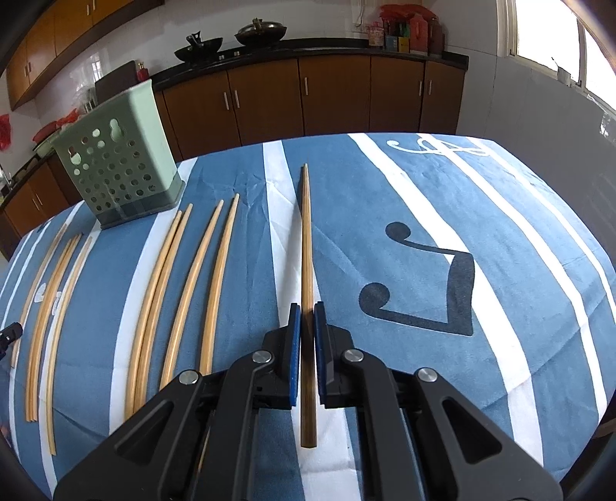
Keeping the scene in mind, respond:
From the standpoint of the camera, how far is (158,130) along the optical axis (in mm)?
193

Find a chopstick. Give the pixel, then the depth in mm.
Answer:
(307, 247), 163 mm

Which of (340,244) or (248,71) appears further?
(248,71)

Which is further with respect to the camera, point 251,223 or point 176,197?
point 176,197

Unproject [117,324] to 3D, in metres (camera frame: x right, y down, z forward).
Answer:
(-0.154, 0.060, 0.139)

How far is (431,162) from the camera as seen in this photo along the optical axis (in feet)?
0.90

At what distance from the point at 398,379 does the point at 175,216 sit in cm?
23.7

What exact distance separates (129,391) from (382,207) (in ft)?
0.84

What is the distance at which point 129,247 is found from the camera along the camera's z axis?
7.80 inches

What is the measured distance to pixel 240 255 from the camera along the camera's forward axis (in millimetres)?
182

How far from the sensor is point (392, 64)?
1015 millimetres

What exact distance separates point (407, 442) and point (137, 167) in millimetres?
283

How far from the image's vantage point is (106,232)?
8.76 inches

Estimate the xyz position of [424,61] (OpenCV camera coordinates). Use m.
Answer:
(0.729, -1.181, 0.993)

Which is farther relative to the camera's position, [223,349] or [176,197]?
[176,197]

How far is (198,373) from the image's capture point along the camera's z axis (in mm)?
67

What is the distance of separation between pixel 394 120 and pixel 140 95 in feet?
5.04

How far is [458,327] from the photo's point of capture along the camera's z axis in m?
0.13
